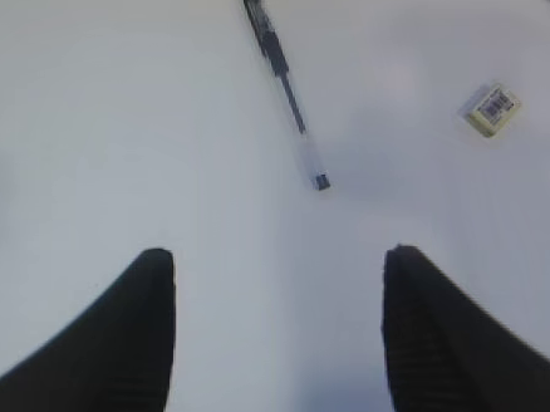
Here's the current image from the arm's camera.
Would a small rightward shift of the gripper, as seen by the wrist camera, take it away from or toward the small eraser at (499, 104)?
Toward.
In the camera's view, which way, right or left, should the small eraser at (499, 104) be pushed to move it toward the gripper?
Left.
